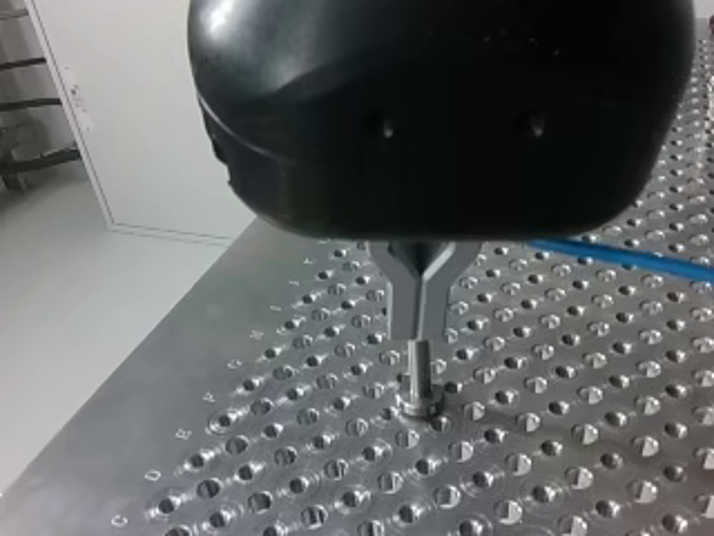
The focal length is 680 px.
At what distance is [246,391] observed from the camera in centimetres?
27.6

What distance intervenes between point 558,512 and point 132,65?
1.43 m

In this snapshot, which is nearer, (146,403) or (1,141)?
(146,403)

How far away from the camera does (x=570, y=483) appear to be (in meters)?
0.22

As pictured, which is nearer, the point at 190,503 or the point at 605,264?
the point at 190,503

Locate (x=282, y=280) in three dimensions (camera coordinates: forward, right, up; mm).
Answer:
(336, -37, -6)

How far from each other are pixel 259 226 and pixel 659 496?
9.61 inches

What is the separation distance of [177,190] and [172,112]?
0.20m

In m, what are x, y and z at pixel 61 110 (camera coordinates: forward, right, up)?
(1.862, -0.800, 0.426)

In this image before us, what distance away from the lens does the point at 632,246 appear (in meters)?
0.34

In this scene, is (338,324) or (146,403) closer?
(146,403)

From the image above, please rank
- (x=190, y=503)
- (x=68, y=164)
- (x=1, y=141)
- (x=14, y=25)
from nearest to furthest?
(x=190, y=503)
(x=14, y=25)
(x=1, y=141)
(x=68, y=164)

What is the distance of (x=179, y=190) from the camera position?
5.283ft

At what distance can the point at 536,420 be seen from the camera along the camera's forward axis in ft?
0.81

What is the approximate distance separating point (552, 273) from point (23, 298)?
1516 millimetres

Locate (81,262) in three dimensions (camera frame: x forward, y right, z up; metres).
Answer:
(1.668, -0.673, 0.013)

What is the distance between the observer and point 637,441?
236 millimetres

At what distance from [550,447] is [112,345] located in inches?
51.04

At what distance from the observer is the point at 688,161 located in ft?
1.30

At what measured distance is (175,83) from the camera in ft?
4.69

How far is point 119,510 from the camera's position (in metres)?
0.23

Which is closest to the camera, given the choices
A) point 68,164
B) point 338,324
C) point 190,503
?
point 190,503

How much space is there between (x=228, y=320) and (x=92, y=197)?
177.0 cm
